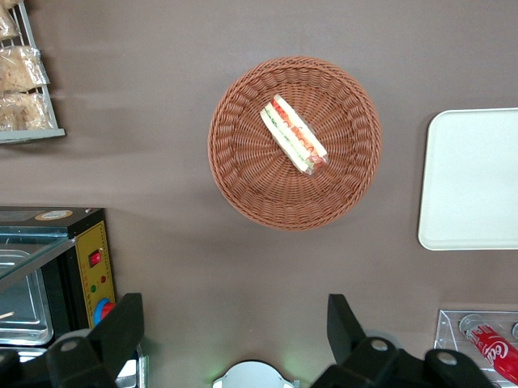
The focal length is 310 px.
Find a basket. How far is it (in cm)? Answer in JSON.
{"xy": [256, 177], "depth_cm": 59.4}
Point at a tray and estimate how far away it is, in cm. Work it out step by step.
Pixel: (470, 183)
Edge pixels: (468, 110), (468, 249)
Apparent span = 249 - 110 = 139 px
Real span ~ 26.7 cm
Depth = focal length * real span / apparent span = 310 * 26.7 / 139 = 59.5 cm
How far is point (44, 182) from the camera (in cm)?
63.4
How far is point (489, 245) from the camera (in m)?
0.610
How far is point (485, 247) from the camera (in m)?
0.612
